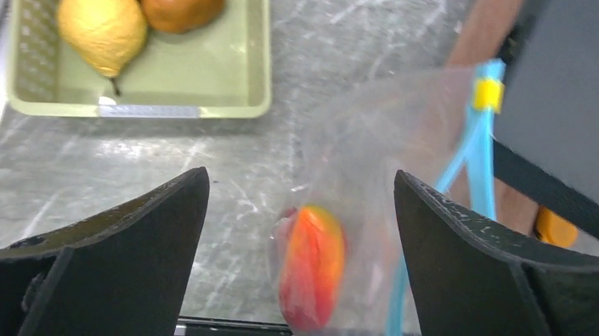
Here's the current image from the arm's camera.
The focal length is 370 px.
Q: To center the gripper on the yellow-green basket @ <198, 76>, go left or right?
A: Left
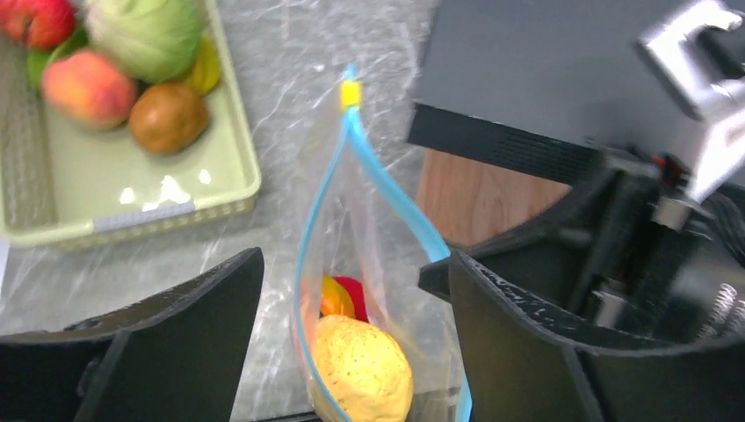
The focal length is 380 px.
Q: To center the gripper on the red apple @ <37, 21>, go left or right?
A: Left
